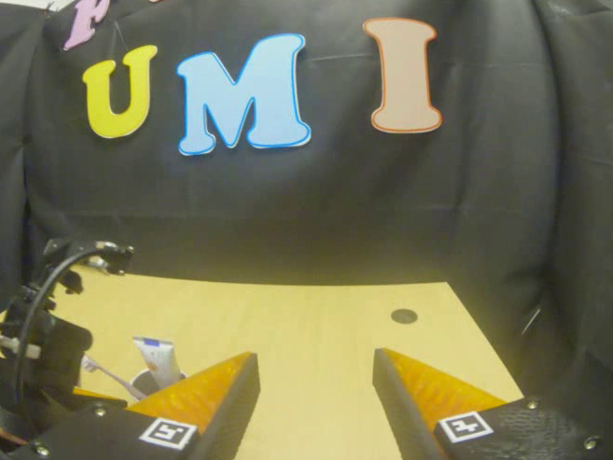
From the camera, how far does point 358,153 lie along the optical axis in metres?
0.62

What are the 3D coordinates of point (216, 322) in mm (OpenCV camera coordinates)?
(-180, 210, 558)

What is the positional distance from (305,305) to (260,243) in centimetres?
21.7

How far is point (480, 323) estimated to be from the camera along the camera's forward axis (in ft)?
2.18

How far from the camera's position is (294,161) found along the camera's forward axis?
659 mm

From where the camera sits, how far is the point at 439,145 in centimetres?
57.9

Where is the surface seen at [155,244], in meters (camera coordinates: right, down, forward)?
(-0.455, 0.052, 0.821)

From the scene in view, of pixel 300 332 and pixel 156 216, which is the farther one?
pixel 156 216

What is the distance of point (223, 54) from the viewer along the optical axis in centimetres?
62.5

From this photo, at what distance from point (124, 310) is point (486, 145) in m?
0.91

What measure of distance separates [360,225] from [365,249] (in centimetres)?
6.8

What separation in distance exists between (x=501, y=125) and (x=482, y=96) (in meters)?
0.08

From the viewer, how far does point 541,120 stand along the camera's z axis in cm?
48.3

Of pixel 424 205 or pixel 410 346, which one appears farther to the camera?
pixel 424 205

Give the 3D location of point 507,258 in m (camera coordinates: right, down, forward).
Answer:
(0.483, 0.081, 0.604)

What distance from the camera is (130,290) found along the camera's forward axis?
0.68 metres

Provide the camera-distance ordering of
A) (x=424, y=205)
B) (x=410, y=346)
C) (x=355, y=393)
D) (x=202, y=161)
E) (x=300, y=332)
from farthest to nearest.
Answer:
(x=202, y=161)
(x=424, y=205)
(x=300, y=332)
(x=410, y=346)
(x=355, y=393)

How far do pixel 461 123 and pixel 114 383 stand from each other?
87.0 cm

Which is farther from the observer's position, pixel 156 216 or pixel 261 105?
pixel 156 216

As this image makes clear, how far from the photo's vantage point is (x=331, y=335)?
510mm

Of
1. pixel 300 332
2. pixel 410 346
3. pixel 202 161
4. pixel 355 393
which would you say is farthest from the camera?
pixel 202 161

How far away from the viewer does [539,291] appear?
1.953ft

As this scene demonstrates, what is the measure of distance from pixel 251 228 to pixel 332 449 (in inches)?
22.99
